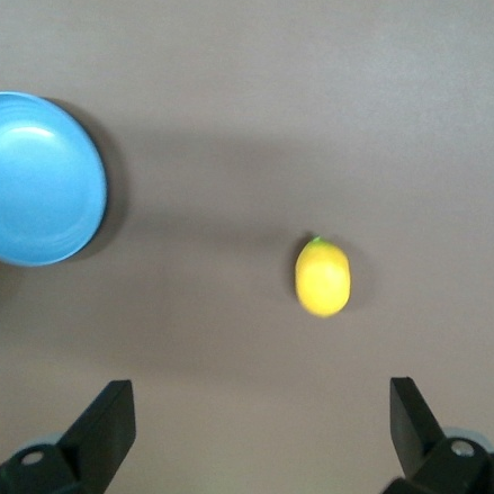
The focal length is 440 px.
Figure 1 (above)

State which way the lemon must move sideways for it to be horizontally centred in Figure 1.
left
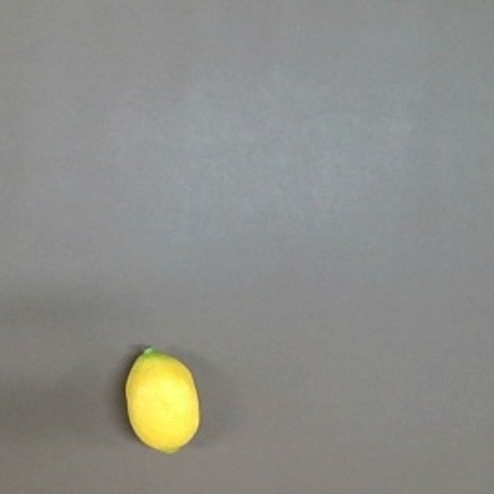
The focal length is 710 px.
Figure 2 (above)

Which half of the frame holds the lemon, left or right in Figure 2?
left
